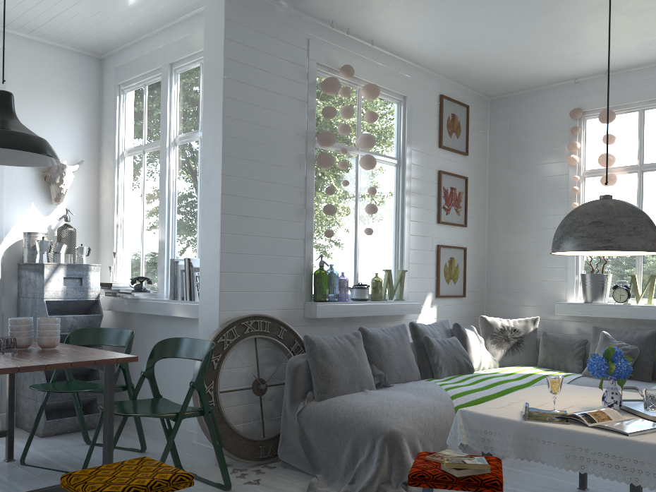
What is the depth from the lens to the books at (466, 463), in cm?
282.4
